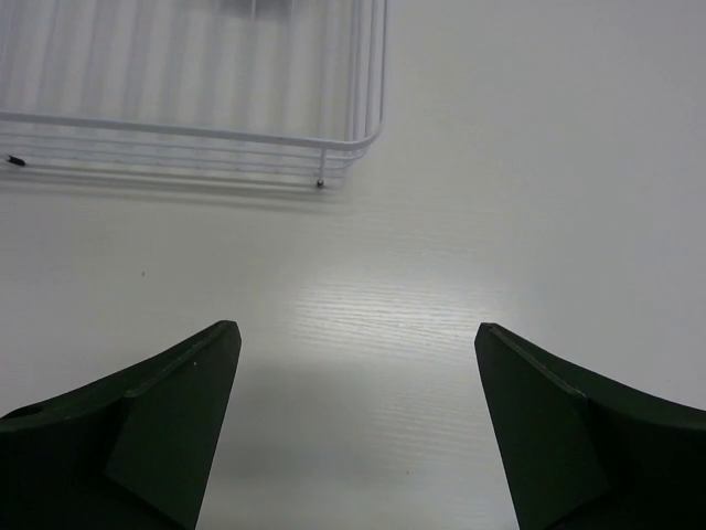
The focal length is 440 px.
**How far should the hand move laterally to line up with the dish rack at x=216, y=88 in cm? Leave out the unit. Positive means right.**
-11.5

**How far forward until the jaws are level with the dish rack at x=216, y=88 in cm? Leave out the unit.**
27.2

